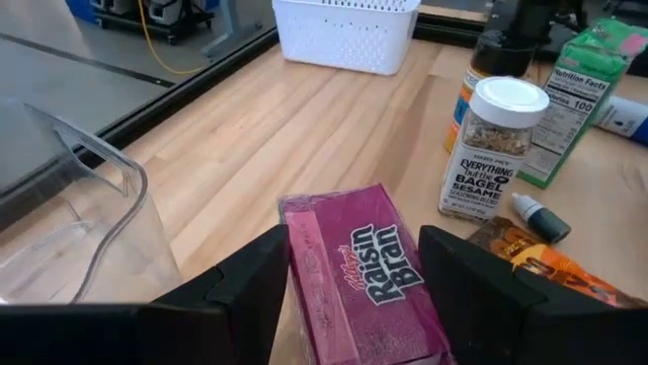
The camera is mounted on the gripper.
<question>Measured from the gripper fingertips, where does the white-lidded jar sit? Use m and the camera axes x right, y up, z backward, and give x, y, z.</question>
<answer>(0.102, 0.070, -0.090)</answer>
